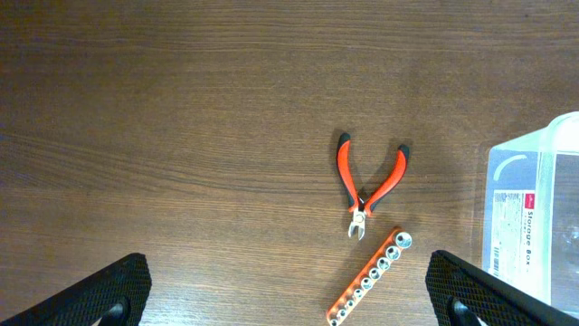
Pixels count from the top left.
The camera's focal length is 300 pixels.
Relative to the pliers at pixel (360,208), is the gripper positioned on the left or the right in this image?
Left.

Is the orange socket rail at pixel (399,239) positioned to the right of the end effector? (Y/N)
Y.

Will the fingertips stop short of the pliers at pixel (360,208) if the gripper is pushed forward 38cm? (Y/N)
N.

